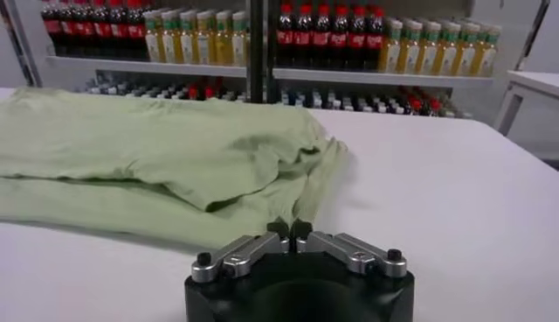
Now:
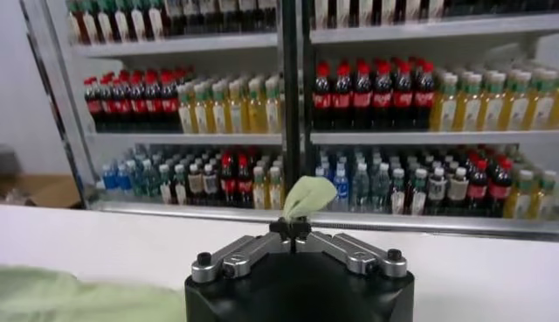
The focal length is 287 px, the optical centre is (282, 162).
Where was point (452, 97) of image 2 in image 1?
[397, 42]
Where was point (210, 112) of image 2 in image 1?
[178, 41]
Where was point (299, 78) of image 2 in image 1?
[264, 14]
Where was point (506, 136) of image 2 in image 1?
[437, 80]
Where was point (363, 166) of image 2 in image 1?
[319, 102]
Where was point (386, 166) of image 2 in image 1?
[338, 102]
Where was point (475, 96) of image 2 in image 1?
[416, 42]
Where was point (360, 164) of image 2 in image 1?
[316, 100]
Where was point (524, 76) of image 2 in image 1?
[455, 27]
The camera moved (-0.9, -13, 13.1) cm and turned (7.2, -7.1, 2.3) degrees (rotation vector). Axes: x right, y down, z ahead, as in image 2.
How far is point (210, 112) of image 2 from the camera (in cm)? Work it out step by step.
In image 1: (178, 41)
Lens distortion: small
Without the rotation = (178, 41) rotated by (-7.2, 7.1, -2.3) degrees = (216, 88)
Shift in y = 88 - 112 = -24 px
Pixels from centre = 88 - 162 = -74 px
Depth = (focal length * move down - pixels from centre * move ahead) / shift = (287 * (-13) - (-74) * 13.1) / (-24) = (-3731 - (-969.4)) / (-24) = -2761.6 / (-24) = 115.1 cm
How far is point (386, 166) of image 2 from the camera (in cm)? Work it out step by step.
In image 1: (338, 102)
Lens distortion: small
Without the rotation = (338, 102) rotated by (-7.2, 7.1, -2.3) degrees = (373, 135)
Shift in y = 135 - 166 = -31 px
Pixels from centre = 135 - 162 = -27 px
Depth = (focal length * move down - pixels from centre * move ahead) / shift = (287 * (-13) - (-27) * 13.1) / (-31) = (-3731 - (-353.7)) / (-31) = -3377.3 / (-31) = 108.9 cm
